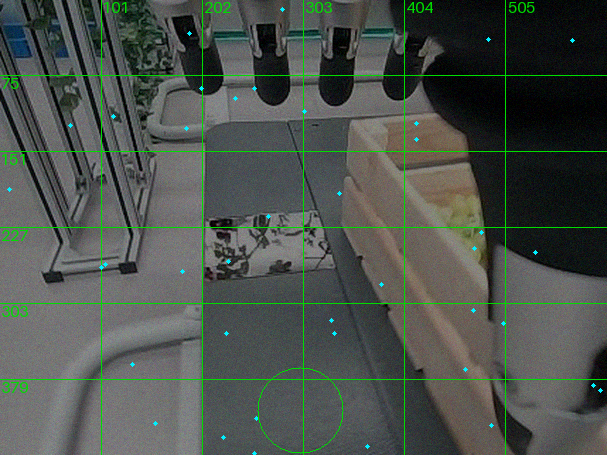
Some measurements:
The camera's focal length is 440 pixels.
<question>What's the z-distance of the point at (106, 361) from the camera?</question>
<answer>The camera is 1.2 m from the point at (106, 361).</answer>
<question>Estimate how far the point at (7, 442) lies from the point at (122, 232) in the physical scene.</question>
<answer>Estimated: 0.9 m.</answer>
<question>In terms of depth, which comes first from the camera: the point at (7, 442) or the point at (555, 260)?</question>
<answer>Going with the point at (555, 260).</answer>
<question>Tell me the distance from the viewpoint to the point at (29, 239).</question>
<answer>Its depth is about 1.6 m.</answer>
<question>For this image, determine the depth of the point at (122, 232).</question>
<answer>Around 1.7 m.</answer>
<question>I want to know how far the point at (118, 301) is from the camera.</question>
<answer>About 1.4 m from the camera.</answer>
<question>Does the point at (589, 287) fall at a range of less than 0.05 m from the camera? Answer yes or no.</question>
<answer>no</answer>
